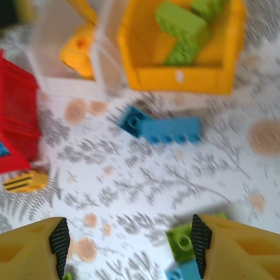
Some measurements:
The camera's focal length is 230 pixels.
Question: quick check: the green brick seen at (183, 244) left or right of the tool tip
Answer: right

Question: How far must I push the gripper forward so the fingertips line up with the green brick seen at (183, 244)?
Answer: 0.093 metres

